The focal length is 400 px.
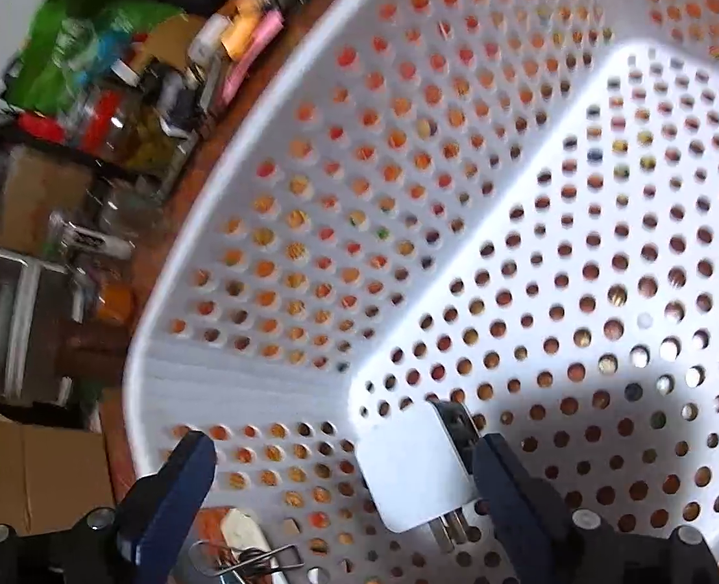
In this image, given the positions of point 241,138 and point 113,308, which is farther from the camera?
point 113,308

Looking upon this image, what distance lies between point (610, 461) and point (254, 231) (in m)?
0.165

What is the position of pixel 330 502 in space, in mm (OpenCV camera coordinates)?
(-12, 92, 158)

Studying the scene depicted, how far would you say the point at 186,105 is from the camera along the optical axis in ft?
1.467

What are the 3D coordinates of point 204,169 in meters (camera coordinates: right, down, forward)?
(-0.194, -0.159, 0.464)

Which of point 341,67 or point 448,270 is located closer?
point 341,67

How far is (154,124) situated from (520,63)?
0.489m

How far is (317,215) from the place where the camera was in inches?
6.01

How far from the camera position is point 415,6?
11.4 cm

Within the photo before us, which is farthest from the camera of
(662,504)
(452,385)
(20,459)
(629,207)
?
(20,459)

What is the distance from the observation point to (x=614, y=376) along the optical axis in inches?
5.25

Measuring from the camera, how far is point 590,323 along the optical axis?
5.74 inches

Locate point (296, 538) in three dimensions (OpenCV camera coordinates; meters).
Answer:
(-0.024, 0.095, 0.132)

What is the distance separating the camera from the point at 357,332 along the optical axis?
202 millimetres

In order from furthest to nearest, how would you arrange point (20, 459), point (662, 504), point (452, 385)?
point (20, 459), point (452, 385), point (662, 504)

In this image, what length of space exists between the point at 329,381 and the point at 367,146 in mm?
122

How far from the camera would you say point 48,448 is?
0.420 m

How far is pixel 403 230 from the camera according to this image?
0.177 metres

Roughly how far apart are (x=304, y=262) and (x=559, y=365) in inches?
4.52

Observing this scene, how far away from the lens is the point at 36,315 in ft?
1.528

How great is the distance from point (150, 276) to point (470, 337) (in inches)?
18.45

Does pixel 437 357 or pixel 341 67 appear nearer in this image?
pixel 341 67

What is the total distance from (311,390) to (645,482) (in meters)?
0.165
